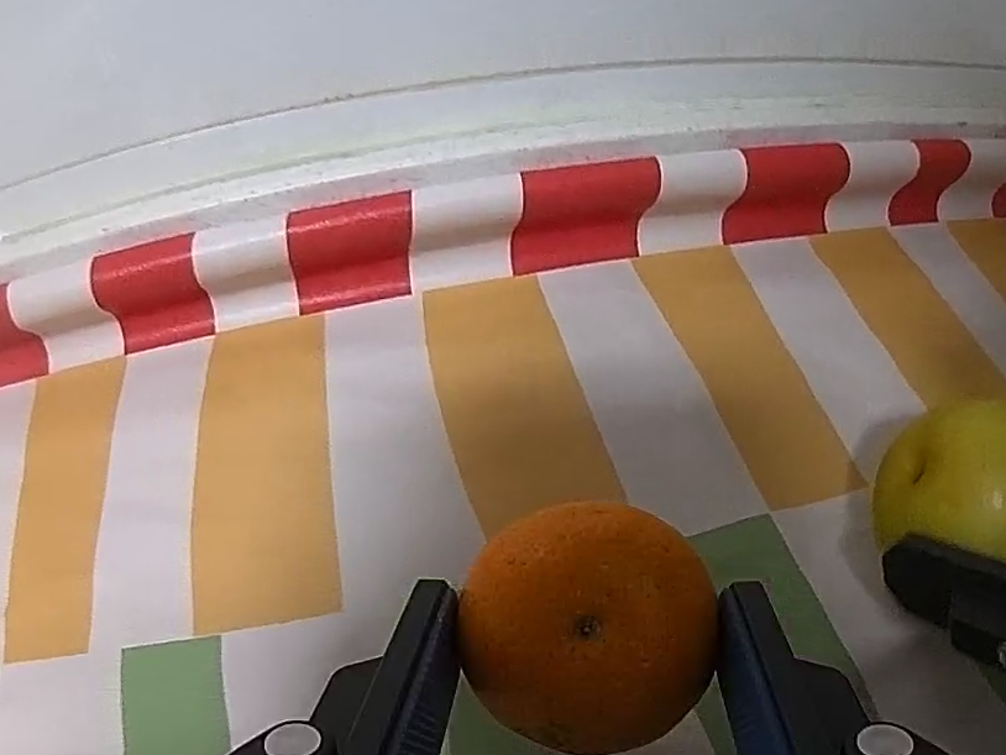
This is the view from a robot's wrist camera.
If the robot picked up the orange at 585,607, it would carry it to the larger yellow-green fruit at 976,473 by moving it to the right in the frame.
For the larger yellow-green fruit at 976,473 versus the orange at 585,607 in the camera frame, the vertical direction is up.
